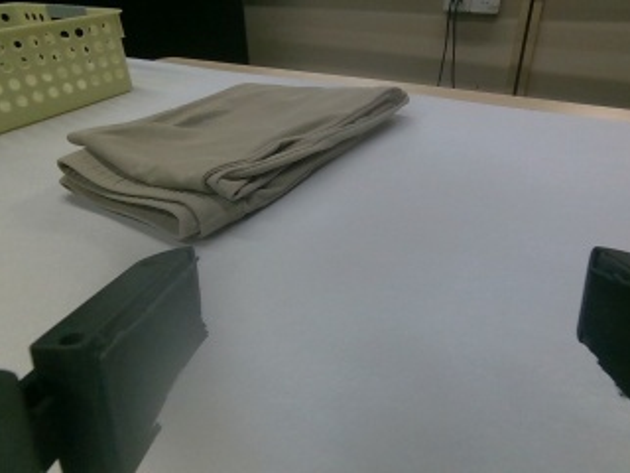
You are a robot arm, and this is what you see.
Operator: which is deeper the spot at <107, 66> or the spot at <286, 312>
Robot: The spot at <107, 66>.
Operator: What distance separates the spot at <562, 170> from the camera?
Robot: 28.4 centimeters.
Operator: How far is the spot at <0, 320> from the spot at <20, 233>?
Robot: 7.9 centimeters.
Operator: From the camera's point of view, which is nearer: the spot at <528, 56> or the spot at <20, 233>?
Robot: The spot at <20, 233>.
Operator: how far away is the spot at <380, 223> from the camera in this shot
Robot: 25.0 centimeters.
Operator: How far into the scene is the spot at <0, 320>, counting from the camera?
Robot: 20.9 centimeters.
